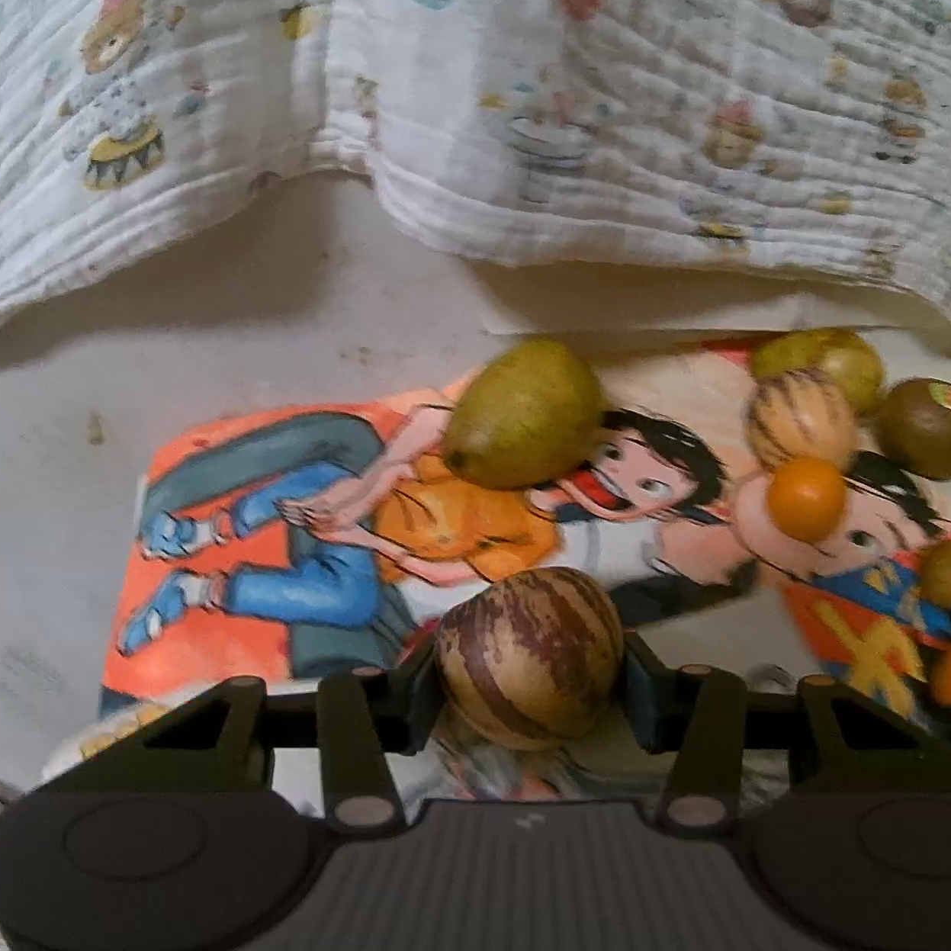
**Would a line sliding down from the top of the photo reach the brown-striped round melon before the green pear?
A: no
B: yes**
A

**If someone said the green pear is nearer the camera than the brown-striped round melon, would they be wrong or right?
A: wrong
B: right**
A

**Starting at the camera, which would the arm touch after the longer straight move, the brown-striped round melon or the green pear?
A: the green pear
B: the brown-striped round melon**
A

